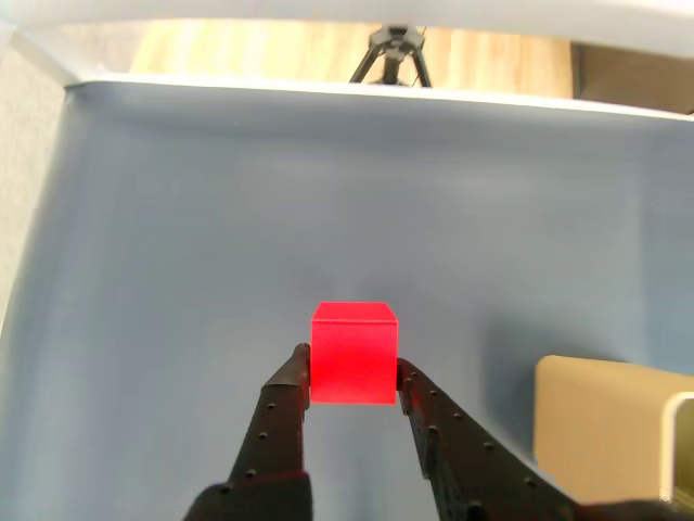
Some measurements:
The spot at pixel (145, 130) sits 25 centimetres from the camera.
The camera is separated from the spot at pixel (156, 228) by 24 centimetres.
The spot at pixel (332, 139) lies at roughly 24 centimetres from the camera.
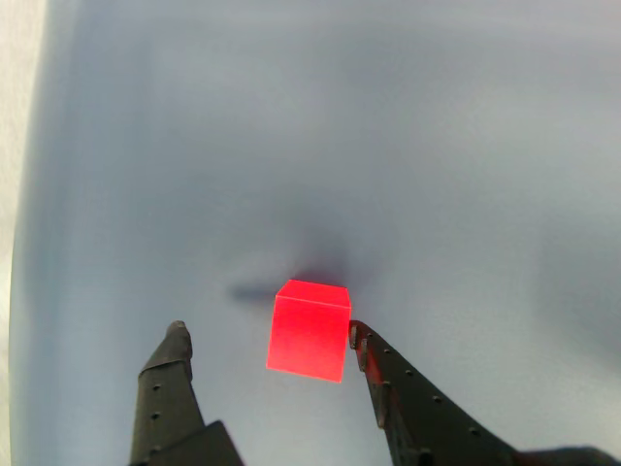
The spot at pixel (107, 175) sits 16 centimetres from the camera.
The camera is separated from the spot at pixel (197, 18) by 14 centimetres.
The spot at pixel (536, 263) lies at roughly 15 centimetres from the camera.
